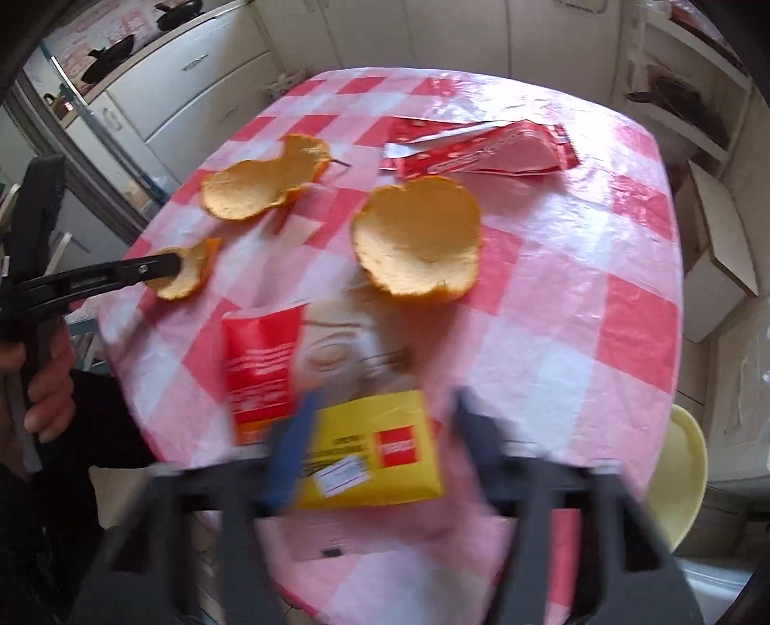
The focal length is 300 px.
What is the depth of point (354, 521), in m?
0.111
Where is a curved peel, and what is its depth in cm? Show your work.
Pixel: (419, 241)
Edge pixels: (352, 237), (481, 237)
Apparent size = 481 − 352 = 129 px
Actual size ≈ 6.7 cm
Depth = focal length × actual size ÷ apparent size = 300 × 6.7 ÷ 129 = 15.6 cm
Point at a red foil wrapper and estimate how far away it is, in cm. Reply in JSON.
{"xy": [481, 147], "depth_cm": 17.7}
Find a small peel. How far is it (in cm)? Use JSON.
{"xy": [186, 272], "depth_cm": 19.1}
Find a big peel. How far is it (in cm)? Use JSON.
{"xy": [260, 190], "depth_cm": 20.8}
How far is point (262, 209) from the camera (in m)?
0.207
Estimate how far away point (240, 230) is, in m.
0.212
